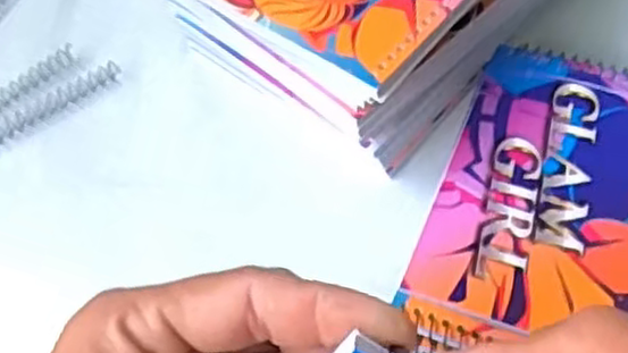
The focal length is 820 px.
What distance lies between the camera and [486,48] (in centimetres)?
42.0

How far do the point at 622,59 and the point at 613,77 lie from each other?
5.8cm

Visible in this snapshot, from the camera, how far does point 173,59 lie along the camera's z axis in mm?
470

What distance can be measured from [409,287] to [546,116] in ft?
0.359

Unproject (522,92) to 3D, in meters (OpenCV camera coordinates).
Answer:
(0.102, -0.041, 0.396)

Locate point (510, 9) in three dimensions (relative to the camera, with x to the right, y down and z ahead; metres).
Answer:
(0.102, -0.087, 0.418)

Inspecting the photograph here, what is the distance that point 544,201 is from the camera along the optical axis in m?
0.363

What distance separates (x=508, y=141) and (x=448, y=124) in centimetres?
5.0

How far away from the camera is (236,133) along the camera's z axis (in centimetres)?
45.0

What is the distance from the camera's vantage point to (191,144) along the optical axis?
44.9 centimetres

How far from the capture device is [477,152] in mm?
380

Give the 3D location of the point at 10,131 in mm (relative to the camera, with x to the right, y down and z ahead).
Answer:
(-166, -26, 460)

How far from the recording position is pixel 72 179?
17.59 inches

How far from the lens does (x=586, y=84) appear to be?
0.393m

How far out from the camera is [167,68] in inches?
18.42

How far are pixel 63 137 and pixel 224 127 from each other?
89 millimetres

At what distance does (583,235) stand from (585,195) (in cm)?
2.0
